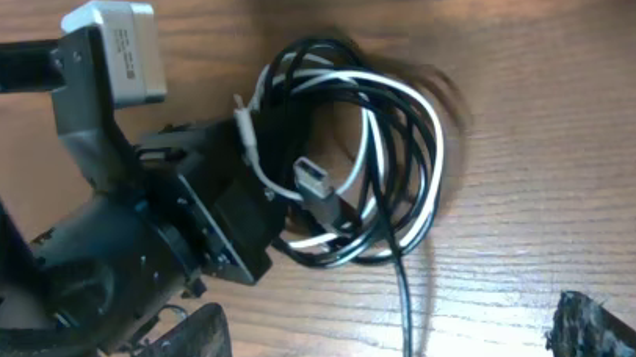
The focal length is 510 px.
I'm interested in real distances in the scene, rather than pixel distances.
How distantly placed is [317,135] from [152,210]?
0.117m

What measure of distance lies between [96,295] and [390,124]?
0.164 m

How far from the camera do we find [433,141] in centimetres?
27.2

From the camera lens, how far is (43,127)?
0.433 meters

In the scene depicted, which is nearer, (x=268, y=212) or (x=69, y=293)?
(x=69, y=293)

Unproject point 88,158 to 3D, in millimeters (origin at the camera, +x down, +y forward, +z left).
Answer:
(-8, 223, 94)

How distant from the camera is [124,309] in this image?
0.206 metres

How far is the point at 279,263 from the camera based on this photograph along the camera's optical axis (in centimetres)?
32.7

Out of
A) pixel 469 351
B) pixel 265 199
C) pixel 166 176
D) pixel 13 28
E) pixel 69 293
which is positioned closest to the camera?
pixel 69 293

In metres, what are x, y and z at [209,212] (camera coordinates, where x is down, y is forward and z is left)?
(0.014, 0.218, 0.044)

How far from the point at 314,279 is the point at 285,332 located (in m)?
0.041

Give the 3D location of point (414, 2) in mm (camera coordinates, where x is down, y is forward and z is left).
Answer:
(-99, 278, -54)

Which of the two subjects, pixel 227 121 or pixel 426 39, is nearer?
pixel 227 121

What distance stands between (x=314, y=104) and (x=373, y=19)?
0.060 metres

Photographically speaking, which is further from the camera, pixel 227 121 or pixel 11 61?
pixel 227 121

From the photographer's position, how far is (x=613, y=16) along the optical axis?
229 mm

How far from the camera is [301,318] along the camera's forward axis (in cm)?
32.0

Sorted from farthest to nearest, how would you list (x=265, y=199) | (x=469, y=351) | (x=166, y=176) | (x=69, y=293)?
(x=469, y=351), (x=265, y=199), (x=166, y=176), (x=69, y=293)

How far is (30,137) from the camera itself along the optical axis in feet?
1.444

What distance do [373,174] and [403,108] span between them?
41 millimetres

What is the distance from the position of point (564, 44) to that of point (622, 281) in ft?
0.394

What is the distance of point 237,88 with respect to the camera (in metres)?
0.338

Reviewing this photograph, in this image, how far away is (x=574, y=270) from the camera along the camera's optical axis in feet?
0.793
